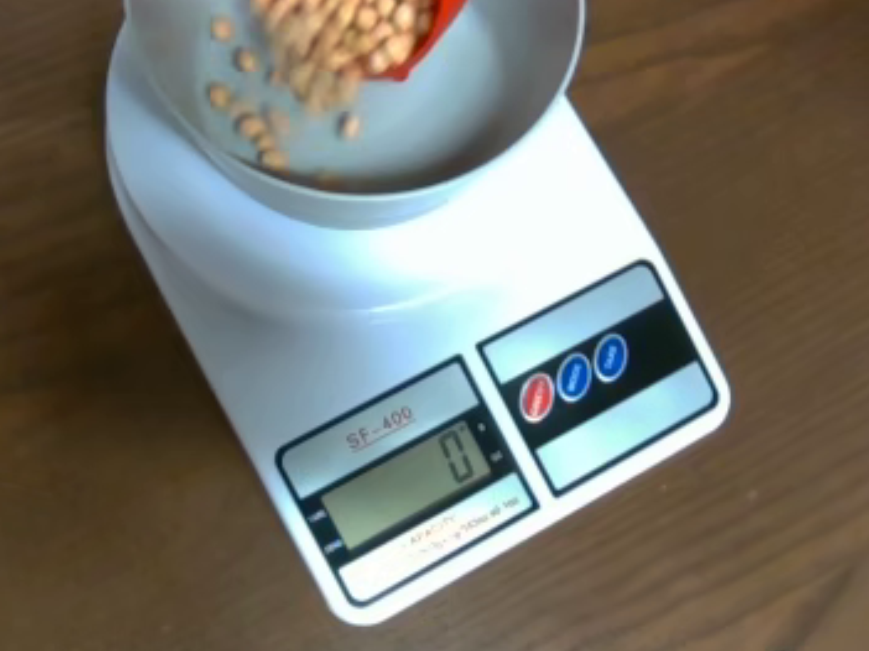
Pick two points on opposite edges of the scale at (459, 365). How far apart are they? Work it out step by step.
Real size ≈ 15.0 cm
Opposite edges: (197, 355), (593, 146)
Size in the image = √((593 - 197)² + (355 - 146)²) = 448 px
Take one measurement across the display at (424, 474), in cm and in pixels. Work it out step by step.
Real size ≈ 5.1 cm
Opposite edges: (336, 523), (477, 446)
Size in the image = √((477 - 336)² + (523 - 446)²) = 161 px
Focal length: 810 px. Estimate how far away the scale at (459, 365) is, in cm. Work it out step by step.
Distance from the camera = focal length · real size / size in the image = 810 · 15.0 / 448 = 27.1 cm
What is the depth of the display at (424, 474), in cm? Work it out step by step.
Distance from the camera = focal length · real size / size in the image = 810 · 5.1 / 161 = 25.7 cm
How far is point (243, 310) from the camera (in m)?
0.250
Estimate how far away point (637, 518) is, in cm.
27.5
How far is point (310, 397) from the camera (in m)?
0.249
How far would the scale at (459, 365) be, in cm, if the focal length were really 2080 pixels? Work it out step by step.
Distance from the camera = focal length · real size / size in the image = 2080 · 15.0 / 448 = 69.6 cm
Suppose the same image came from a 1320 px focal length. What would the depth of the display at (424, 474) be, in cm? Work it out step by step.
Distance from the camera = focal length · real size / size in the image = 1320 · 5.1 / 161 = 41.8 cm
